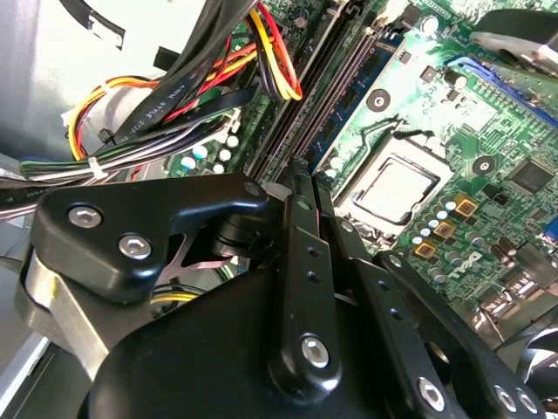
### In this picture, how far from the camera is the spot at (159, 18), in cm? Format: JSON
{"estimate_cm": 11.6}

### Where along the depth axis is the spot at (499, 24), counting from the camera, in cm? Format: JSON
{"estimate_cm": 12.1}

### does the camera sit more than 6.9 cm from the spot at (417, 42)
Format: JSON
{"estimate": true}

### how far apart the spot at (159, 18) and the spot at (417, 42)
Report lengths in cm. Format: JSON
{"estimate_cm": 11.3}

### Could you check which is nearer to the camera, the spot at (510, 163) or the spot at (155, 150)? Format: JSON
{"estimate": "spot at (155, 150)"}

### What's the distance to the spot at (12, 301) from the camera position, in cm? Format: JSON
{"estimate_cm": 13.4}

